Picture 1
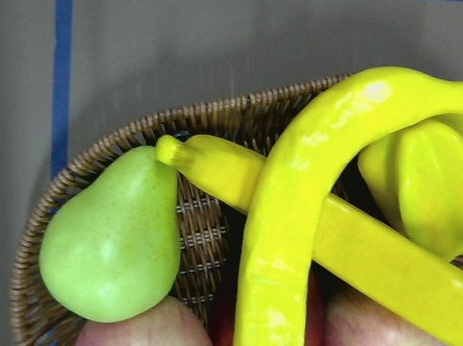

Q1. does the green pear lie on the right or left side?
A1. left

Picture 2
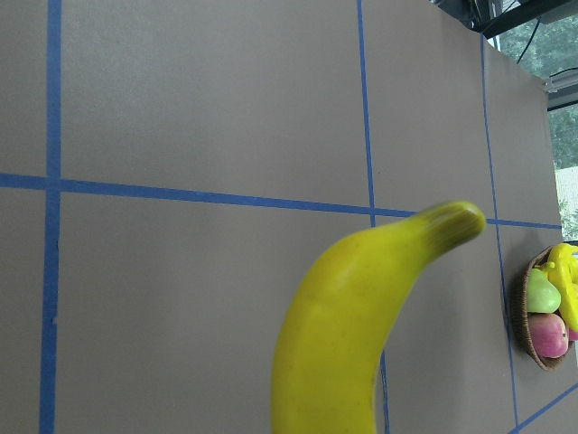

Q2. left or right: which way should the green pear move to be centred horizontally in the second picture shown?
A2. left

